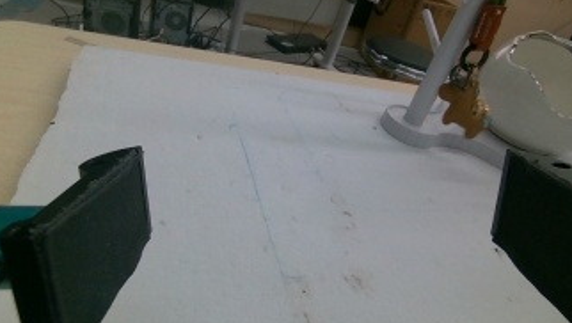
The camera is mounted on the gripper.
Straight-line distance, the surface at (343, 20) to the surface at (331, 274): seventy-six inches.
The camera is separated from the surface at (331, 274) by nine inches.
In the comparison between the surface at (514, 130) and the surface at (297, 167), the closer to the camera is the surface at (297, 167).
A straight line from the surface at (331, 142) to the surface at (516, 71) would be eight inches long.
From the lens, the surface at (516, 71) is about fourteen inches away.
